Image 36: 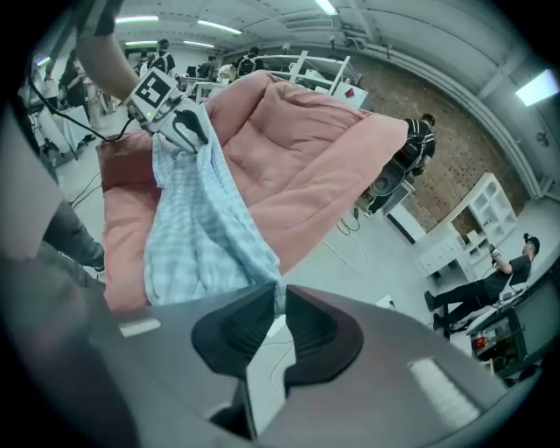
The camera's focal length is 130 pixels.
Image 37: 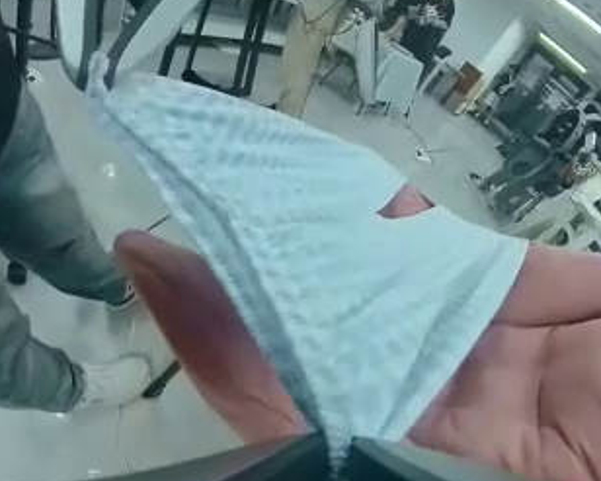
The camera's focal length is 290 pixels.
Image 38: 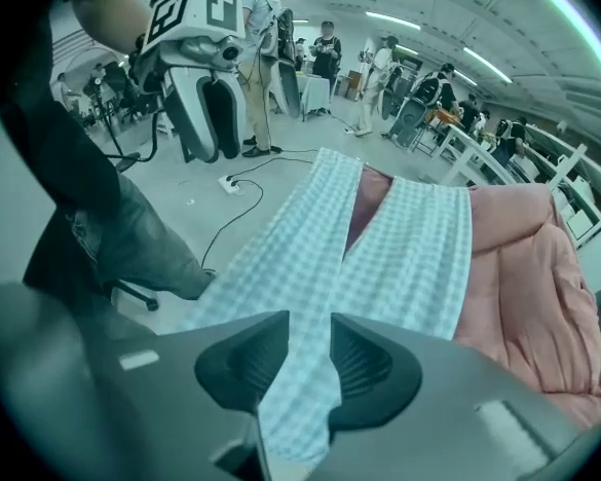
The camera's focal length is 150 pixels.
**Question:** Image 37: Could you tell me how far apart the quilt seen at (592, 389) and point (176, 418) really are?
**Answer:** Roughly 37.0 inches.

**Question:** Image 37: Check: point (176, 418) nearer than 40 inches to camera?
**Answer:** Yes.

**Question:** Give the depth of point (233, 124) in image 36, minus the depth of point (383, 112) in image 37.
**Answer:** -110.9 inches.

